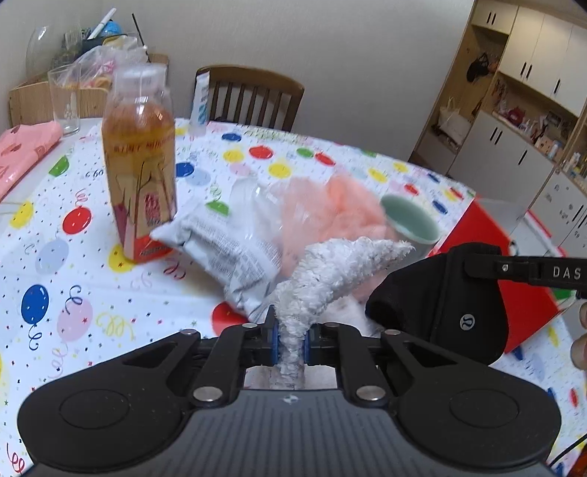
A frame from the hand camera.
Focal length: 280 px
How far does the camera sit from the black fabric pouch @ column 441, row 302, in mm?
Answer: 187mm from the camera.
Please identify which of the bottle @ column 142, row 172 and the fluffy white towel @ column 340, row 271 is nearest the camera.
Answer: The fluffy white towel, I think.
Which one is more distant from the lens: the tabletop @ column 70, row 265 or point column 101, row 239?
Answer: Point column 101, row 239, by depth.
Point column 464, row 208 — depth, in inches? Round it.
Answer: 23in from the camera.
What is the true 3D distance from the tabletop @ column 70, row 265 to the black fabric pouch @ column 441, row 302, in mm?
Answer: My estimate is 353mm.
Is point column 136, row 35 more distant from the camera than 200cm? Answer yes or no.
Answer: No.
